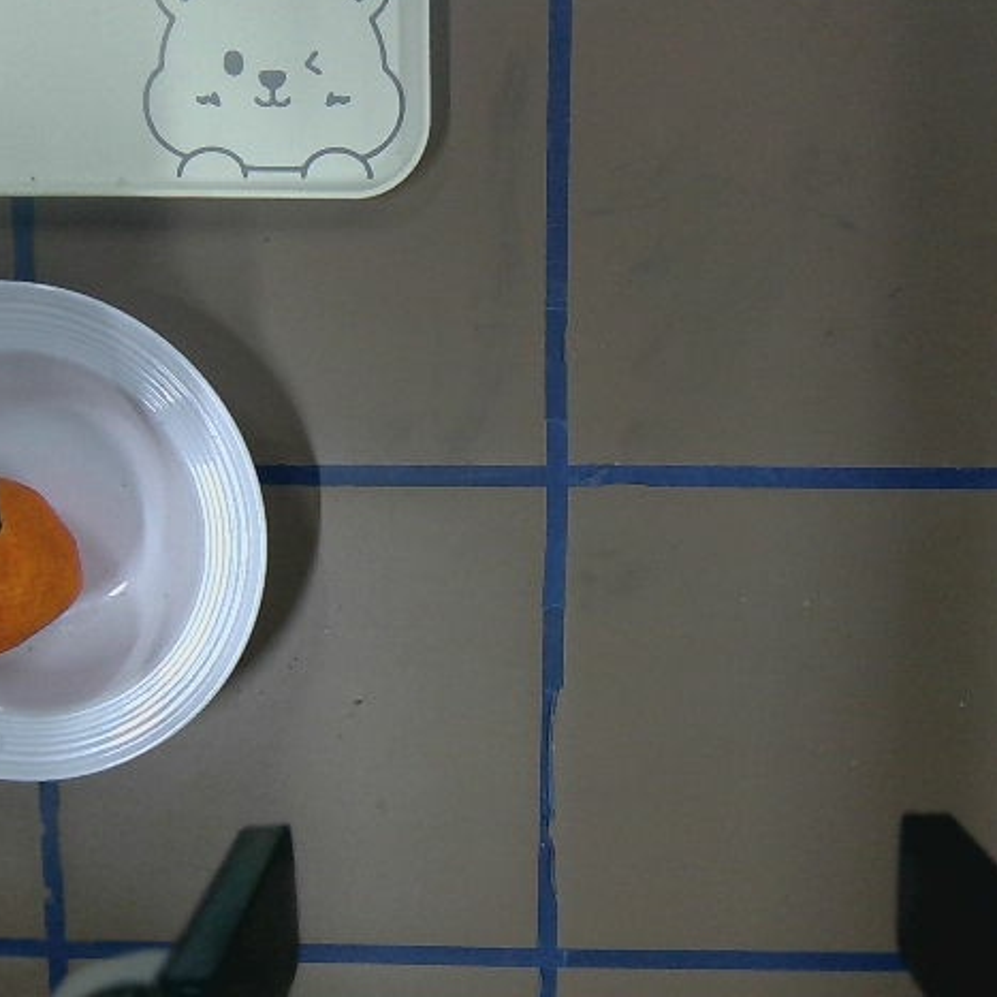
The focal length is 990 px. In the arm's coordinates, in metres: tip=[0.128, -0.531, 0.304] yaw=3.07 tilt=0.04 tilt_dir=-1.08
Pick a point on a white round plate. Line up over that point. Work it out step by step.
White round plate: at (26, 383)
Going straight down, the gripper lands at: (560, 572)
Gap right in the image ~ -0.235 m
Gap up in the image ~ 0.092 m
Image right, in the arm's axes = (cos(yaw), sin(yaw)) = (cos(3.07), sin(3.07)) = (-0.997, 0.072)
Image up, in the arm's axes = (-sin(yaw), cos(yaw)) = (-0.072, -0.997)
Move = gap right * image right + gap up * image up = -0.235 * (-0.997, 0.072) + 0.092 * (-0.072, -0.997) = (0.228, -0.109) m
New position = tip + move = (0.128, -0.531) + (0.228, -0.109) = (0.356, -0.640) m
Distance to move = sqrt(0.228**2 + (-0.109)**2) = 0.253 m
Lined up before the move (within 0.02 m)? 0.253 >= 0.02, so no
